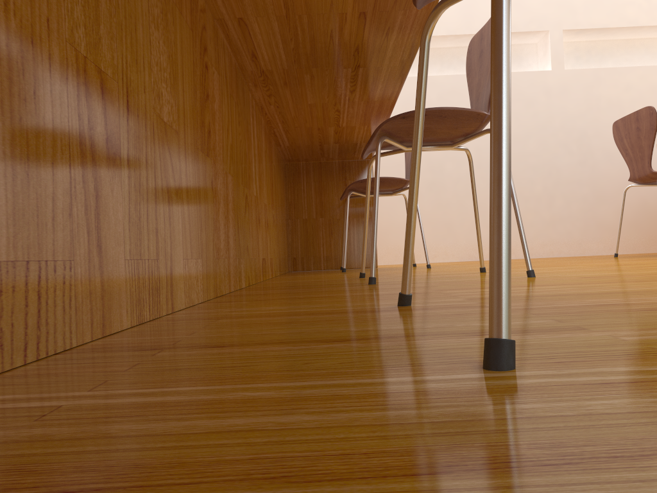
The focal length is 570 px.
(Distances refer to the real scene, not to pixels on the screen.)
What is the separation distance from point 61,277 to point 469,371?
12.8 inches

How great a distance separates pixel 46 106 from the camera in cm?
44

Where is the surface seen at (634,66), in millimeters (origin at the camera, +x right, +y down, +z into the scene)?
(1978, -1162, 3674)

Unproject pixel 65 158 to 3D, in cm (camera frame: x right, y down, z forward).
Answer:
(-22, -7, 47)

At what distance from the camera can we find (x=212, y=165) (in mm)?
1068

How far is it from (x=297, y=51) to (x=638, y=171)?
2107 millimetres

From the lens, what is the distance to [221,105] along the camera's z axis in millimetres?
1197

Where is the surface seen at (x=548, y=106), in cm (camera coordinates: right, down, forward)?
(142, -90, 367)

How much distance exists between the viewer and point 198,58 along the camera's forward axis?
99 centimetres

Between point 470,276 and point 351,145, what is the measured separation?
124 centimetres

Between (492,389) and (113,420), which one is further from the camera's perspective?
(492,389)

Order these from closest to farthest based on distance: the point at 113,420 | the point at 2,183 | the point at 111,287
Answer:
the point at 113,420, the point at 2,183, the point at 111,287

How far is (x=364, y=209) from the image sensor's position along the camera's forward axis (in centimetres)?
290

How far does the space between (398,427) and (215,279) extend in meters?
0.87

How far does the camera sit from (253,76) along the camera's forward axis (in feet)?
5.00

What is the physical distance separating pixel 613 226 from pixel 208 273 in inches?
132

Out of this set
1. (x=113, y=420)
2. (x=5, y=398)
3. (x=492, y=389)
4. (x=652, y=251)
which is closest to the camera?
(x=113, y=420)

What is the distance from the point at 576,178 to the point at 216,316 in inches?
137

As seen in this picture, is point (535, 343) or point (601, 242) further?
point (601, 242)

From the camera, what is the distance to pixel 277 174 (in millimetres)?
2463

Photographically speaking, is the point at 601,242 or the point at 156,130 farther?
the point at 601,242

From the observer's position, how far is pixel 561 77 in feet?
12.1

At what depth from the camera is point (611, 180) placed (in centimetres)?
366
